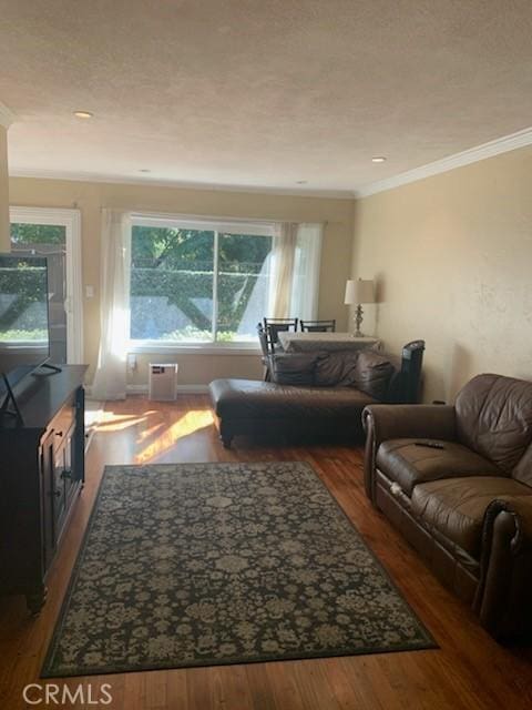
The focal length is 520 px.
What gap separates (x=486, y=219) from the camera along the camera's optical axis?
3.88m

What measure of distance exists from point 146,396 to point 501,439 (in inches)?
169

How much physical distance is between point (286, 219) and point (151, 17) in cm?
443

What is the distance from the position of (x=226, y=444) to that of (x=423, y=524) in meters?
2.20

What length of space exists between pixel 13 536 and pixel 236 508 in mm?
1479

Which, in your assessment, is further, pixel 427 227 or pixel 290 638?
pixel 427 227

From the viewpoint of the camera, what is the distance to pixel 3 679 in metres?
1.91

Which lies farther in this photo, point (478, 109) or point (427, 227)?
point (427, 227)

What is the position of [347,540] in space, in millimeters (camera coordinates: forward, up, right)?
(3021, -1085, 476)

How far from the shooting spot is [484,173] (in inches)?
153

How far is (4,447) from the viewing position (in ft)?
7.06

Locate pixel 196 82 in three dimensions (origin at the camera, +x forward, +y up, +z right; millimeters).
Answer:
(2730, 1437, -366)

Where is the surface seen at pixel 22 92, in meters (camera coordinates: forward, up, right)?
(2.96, 1.50, -1.40)

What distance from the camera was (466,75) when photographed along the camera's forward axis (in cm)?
250

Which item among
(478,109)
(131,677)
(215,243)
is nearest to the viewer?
(131,677)

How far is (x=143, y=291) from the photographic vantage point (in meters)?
6.32

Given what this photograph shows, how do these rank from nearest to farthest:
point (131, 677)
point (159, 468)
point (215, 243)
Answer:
point (131, 677) < point (159, 468) < point (215, 243)

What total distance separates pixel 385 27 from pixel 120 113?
191 cm

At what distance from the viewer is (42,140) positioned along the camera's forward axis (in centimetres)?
417

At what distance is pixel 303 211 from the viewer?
645 cm

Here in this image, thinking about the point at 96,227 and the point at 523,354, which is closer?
the point at 523,354

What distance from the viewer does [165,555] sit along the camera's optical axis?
2.78m

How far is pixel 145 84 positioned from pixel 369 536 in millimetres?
2859
